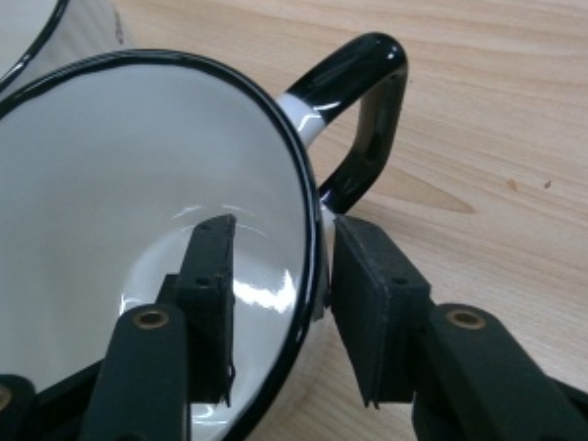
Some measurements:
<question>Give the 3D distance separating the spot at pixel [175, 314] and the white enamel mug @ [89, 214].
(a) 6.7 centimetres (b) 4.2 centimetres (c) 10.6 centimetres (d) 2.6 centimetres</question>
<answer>(a)</answer>
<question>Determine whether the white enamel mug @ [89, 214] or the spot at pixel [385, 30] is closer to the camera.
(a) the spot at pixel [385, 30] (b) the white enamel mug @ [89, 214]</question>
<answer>(b)</answer>
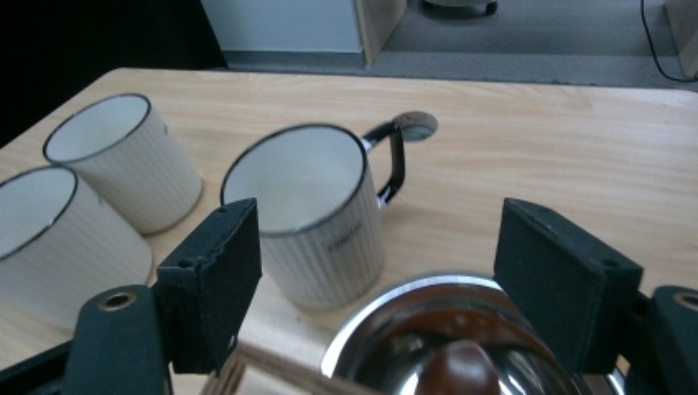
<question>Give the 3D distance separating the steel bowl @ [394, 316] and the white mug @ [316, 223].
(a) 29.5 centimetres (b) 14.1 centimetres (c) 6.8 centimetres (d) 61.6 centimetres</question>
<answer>(c)</answer>
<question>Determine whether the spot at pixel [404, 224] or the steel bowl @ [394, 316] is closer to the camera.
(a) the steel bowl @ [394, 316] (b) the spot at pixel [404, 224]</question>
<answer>(a)</answer>
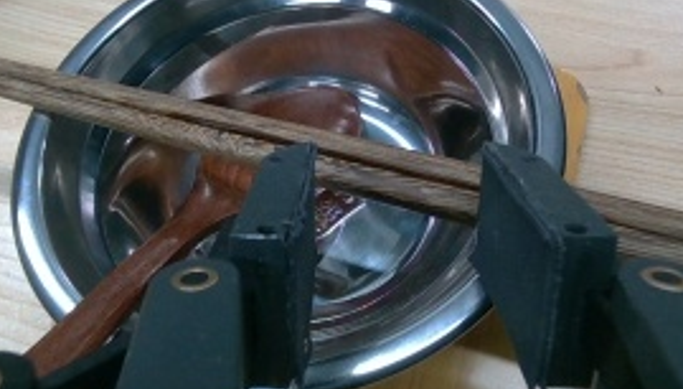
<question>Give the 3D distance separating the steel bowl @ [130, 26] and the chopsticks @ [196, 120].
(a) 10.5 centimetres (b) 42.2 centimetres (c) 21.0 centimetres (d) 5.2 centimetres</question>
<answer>(d)</answer>
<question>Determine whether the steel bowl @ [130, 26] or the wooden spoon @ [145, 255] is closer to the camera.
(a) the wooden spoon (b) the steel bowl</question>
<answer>(a)</answer>
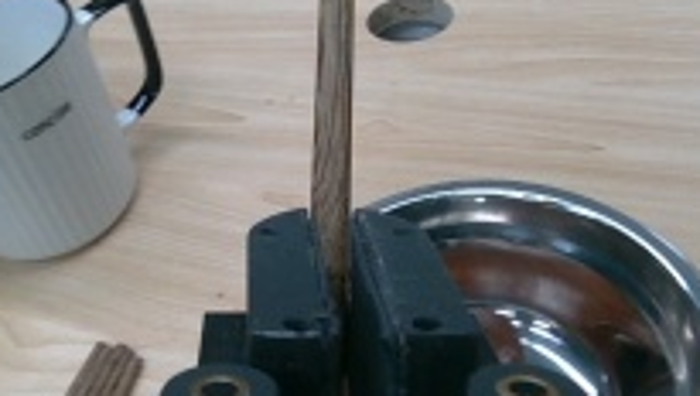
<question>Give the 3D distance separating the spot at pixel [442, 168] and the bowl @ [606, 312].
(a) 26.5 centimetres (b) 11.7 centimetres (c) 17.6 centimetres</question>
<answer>(b)</answer>
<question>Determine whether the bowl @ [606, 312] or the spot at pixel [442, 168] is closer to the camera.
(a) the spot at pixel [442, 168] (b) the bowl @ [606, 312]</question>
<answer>(b)</answer>
